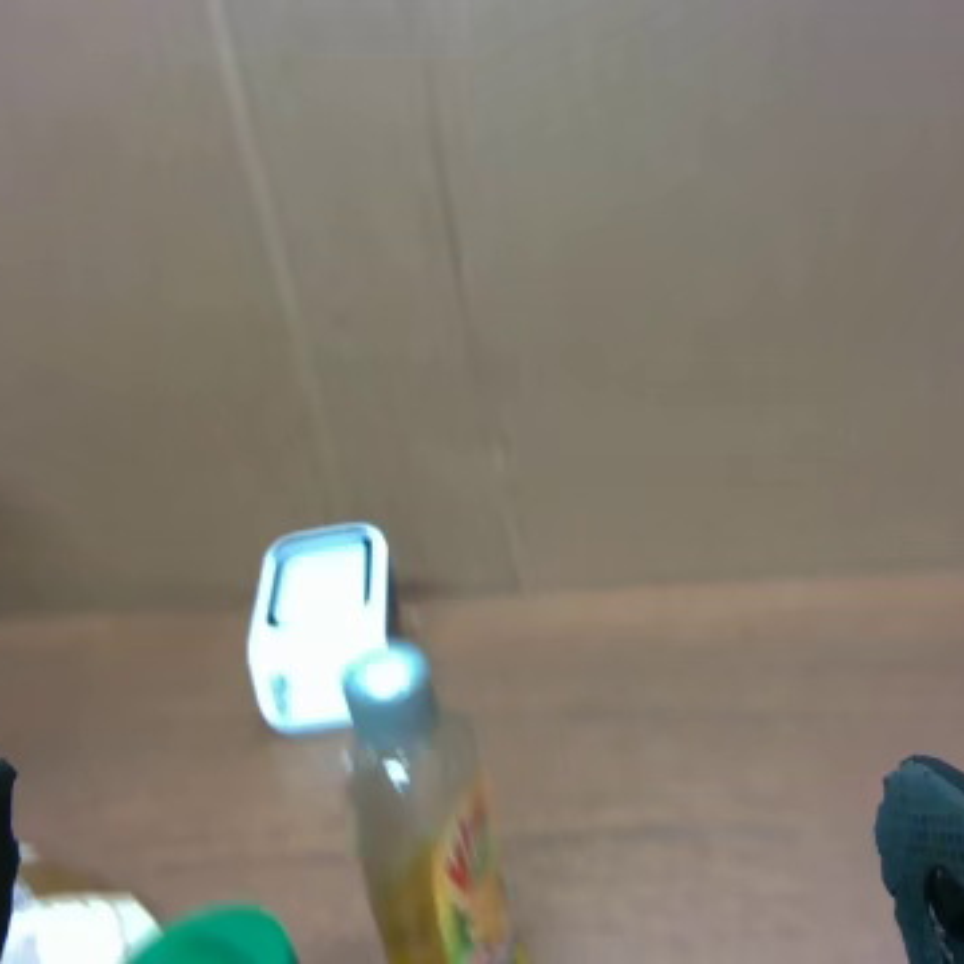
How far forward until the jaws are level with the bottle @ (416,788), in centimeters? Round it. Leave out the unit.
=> 16
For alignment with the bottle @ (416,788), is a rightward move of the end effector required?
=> no
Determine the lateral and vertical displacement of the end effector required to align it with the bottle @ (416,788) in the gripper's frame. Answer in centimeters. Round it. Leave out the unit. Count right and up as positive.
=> [-2, -15]
